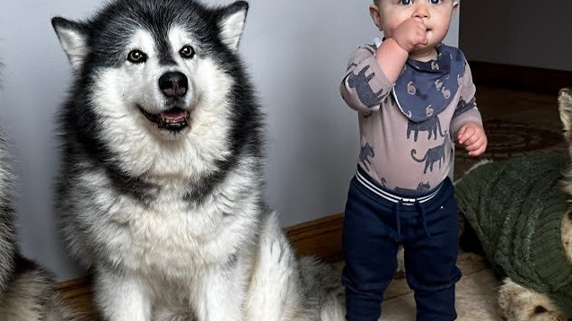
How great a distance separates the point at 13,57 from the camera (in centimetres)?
256

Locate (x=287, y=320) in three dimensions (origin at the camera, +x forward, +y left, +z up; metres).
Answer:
(2.56, -0.01, -0.55)

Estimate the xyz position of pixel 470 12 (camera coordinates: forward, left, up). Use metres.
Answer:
(7.89, -1.85, 1.50)

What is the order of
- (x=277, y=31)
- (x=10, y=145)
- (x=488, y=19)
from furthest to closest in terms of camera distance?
(x=488, y=19), (x=277, y=31), (x=10, y=145)

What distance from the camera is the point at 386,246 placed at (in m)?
2.56

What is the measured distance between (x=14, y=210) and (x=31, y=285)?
358 mm

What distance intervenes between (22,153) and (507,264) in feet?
5.97

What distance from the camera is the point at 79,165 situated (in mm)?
2216

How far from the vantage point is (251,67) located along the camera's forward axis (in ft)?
10.1

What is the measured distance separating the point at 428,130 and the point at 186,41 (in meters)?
0.84

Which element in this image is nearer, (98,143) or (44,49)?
(98,143)

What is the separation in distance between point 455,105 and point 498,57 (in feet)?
18.2

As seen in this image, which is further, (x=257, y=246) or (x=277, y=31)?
(x=277, y=31)

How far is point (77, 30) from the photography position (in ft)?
6.97

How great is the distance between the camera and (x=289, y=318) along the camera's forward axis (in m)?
2.56

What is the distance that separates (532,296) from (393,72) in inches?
39.8

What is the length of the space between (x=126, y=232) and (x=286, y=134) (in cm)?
121

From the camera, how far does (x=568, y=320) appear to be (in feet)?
9.20

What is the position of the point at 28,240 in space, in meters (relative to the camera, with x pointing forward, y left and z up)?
(2.69, 0.95, -0.30)

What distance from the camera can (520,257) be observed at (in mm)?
2765

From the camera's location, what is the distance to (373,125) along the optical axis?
8.11 feet

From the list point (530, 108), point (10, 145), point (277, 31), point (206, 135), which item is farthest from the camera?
point (530, 108)
